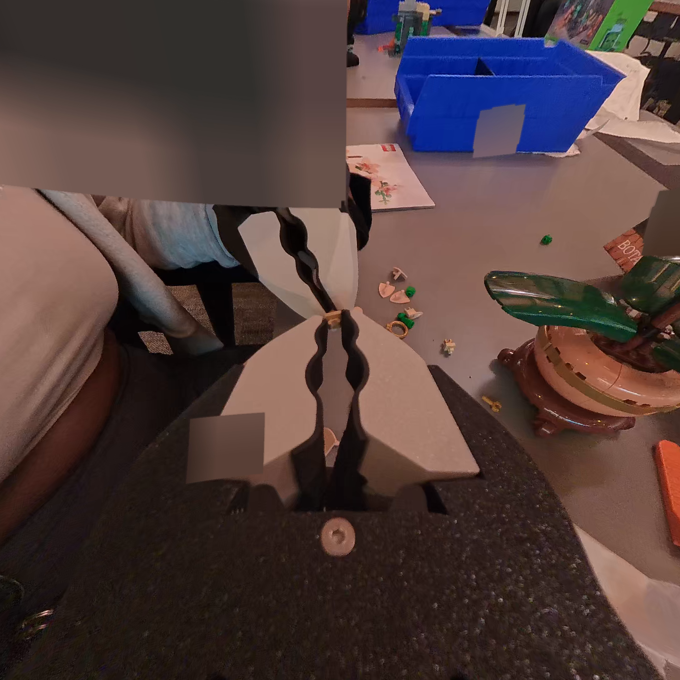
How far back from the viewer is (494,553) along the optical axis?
0.047m

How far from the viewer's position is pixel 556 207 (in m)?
0.391

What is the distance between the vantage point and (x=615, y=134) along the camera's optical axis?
0.536 metres

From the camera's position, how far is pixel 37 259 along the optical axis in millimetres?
190

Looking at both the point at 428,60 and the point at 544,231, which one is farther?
the point at 428,60

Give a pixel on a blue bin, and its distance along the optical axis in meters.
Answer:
(496, 87), 0.407 meters

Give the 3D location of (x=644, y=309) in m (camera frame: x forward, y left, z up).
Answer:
(0.164, -0.175, 0.018)

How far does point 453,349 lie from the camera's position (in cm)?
24.6

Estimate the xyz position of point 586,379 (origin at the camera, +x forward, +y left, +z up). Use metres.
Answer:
(0.164, -0.142, -0.023)

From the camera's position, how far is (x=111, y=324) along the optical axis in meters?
0.328

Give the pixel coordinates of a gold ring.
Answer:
(397, 328)

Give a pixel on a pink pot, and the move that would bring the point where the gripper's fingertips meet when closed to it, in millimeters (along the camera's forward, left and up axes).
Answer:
[574,372], offset (24, -139, -30)

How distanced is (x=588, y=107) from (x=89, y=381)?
0.720m

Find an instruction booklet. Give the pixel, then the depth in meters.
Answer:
(390, 176), 0.431 meters

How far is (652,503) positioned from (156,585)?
27.8 cm

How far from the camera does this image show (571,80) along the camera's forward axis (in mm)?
400

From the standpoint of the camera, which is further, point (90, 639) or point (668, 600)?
point (668, 600)

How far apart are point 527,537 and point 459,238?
1.160ft

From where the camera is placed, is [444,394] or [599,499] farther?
[599,499]

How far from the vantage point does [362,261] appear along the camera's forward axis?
12.63 inches

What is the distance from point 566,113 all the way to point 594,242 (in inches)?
9.69
